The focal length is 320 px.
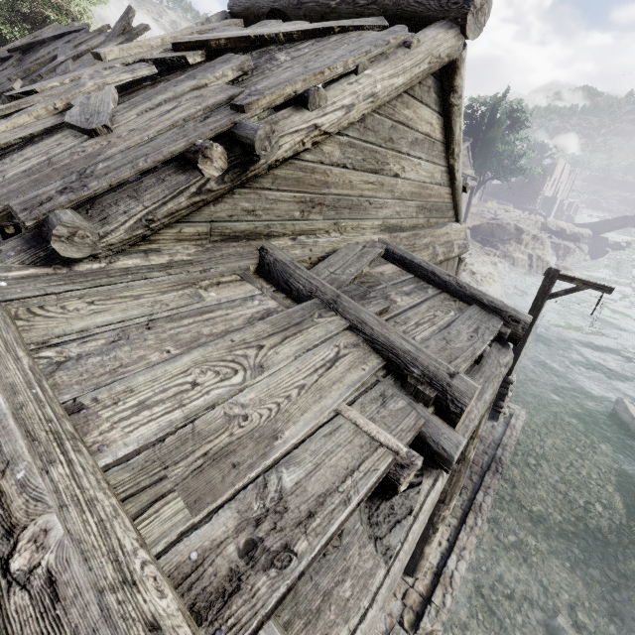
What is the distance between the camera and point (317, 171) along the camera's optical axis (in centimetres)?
333

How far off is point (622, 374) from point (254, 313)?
20946 millimetres

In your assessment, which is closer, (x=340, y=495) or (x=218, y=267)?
(x=340, y=495)

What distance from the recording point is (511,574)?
23.9ft

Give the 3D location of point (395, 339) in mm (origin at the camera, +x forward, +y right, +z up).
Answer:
(2492, 611, -175)

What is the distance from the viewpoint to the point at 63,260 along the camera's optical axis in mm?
1984

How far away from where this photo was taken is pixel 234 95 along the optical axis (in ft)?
8.89

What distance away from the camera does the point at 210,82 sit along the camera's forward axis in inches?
114

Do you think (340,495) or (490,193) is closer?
(340,495)

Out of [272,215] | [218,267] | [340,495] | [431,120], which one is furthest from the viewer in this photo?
[431,120]

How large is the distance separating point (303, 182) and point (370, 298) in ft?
4.55

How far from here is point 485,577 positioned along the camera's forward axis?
282 inches

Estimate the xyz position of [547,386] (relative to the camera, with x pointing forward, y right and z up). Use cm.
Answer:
(1403, 1015, -305)

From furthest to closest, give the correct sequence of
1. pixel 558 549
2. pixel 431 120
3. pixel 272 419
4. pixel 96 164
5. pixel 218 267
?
pixel 558 549 > pixel 431 120 > pixel 218 267 > pixel 96 164 > pixel 272 419

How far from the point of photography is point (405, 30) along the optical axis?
11.3 feet

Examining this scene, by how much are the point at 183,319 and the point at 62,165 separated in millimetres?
1412

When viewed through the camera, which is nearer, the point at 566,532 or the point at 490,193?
the point at 566,532

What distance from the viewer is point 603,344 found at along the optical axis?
737 inches

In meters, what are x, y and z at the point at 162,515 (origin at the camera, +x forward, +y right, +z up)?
(1.25, -0.61, -0.78)

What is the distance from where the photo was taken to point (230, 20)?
5359mm

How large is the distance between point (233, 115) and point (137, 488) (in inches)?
101

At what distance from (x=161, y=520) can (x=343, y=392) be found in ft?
3.83

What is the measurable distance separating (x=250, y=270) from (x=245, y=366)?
135 cm
